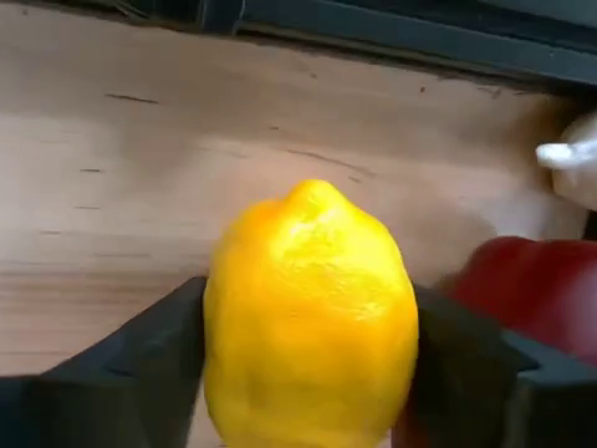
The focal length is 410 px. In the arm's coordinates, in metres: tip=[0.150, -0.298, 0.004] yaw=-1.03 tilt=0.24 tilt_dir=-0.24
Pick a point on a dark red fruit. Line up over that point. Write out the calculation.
Dark red fruit: pixel (564, 299)
Spot straight below the gripper: (307, 294)
Gap right in the image ≈ 0.043 m
Gap up in the image ≈ 0.010 m
Image right, in the arm's axes = (cos(yaw), sin(yaw)) = (cos(-1.03), sin(-1.03)) = (0.515, -0.857)
Image up, in the arm's axes = (-sin(yaw), cos(yaw)) = (0.857, 0.515)
Move = gap right × image right + gap up × image up = 0.043 × (0.515, -0.857) + 0.010 × (0.857, 0.515) = (0.031, -0.032) m
Target = tip + move = (0.150, -0.298) + (0.031, -0.032) = (0.181, -0.330) m
Distance to move = √(0.031² + (-0.032)²) = 0.045 m
Lined up already (within 0.02 m)? 0.045 ≥ 0.02, so no
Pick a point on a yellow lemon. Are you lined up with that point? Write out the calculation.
Yellow lemon: pixel (311, 326)
Spot straight below the gripper: (307, 294)
Gap right in the image ≈ -0.009 m
Gap up in the image ≈ 0.008 m (measured in the arm's xy plane; from this camera angle, the point appears below the landing spot)
Image right, in the arm's axes = (cos(yaw), sin(yaw)) = (cos(-1.03), sin(-1.03)) = (0.515, -0.857)
Image up, in the arm's axes = (-sin(yaw), cos(yaw)) = (0.857, 0.515)
Move = gap right × image right + gap up × image up = -0.009 × (0.515, -0.857) + 0.008 × (0.857, 0.515) = (0.002, 0.012) m
Target = tip + move = (0.150, -0.298) + (0.002, 0.012) = (0.152, -0.286) m
Distance to move = √(0.002² + 0.012²) = 0.012 m
Lined up (within 0.02 m)? 0.012 < 0.02, so yes
